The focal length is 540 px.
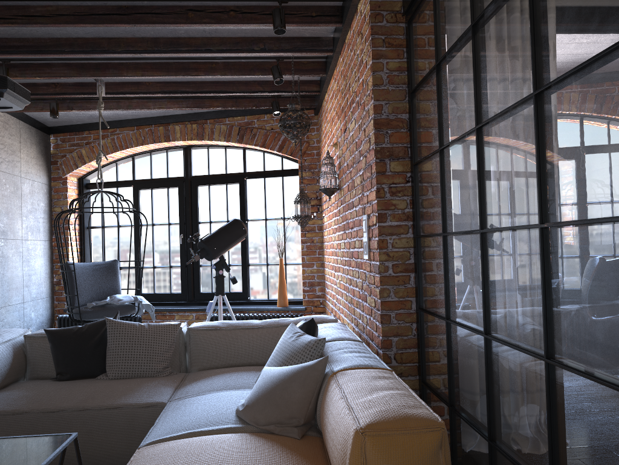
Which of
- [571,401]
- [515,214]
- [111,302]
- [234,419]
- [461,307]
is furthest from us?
[111,302]

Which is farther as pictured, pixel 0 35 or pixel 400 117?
pixel 0 35

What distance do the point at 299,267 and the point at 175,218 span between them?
10.9 metres

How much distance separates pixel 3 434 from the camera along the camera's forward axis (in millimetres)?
2742

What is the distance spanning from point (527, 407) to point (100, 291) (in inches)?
165

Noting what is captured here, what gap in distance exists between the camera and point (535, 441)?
1597mm

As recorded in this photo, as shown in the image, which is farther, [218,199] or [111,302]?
[218,199]

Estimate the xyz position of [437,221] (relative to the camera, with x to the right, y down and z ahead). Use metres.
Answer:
(0.59, -0.07, 2.45)

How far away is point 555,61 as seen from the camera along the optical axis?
1.42m

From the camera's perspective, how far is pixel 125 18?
3404 mm

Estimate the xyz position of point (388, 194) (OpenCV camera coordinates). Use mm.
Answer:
(420, -221, 2832)

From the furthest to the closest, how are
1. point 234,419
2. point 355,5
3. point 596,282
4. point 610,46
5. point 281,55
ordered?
point 281,55 > point 355,5 > point 234,419 > point 596,282 > point 610,46

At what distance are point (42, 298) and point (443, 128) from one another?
17.9ft

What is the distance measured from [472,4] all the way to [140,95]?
12.2 ft

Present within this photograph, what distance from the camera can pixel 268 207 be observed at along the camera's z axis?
4431 cm

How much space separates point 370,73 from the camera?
288cm

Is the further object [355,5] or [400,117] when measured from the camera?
[355,5]

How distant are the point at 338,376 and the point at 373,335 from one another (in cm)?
90

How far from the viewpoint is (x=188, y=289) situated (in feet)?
20.9

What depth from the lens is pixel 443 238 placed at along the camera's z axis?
2.35 m

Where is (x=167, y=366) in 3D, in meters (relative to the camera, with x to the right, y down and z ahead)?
(-0.90, 0.82, 3.39)

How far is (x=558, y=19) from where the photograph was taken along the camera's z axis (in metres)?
1.40

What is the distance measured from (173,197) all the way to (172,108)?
39366 mm
